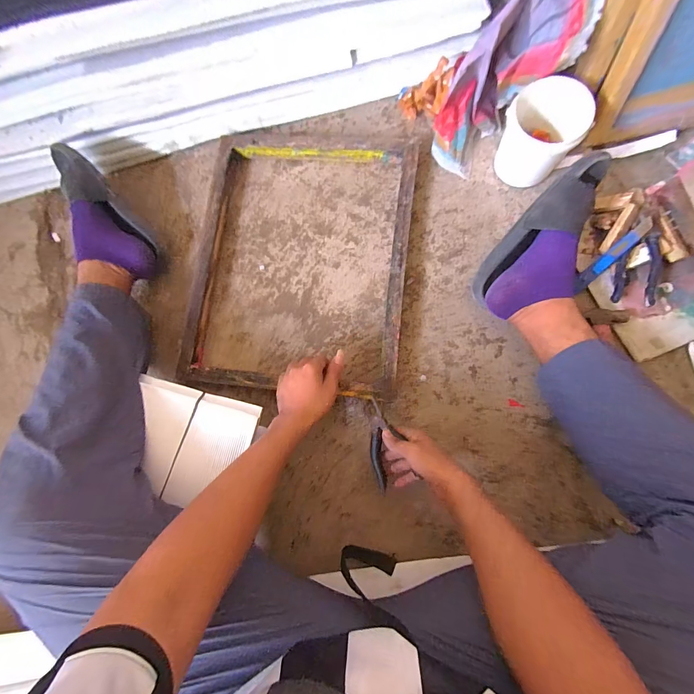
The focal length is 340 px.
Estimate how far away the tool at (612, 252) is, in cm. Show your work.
Edge pixels: (575, 288), (652, 220)
Actual size parallel to the image plane ≈ 17.8 cm
Apparent size = √((652 - 575)² + (288 - 220)²) = 103 px
Distance from the camera = focal length · actual size / apparent size = 340 · 17.8 / 103 = 58.8 cm
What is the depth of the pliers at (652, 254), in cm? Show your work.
Edge pixels: (653, 218), (644, 300)
Actual size parallel to the image plane ≈ 14.0 cm
Apparent size = √((653 - 644)² + (300 - 218)²) = 82 px
Distance from the camera = focal length · actual size / apparent size = 340 · 14.0 / 82 = 58.0 cm
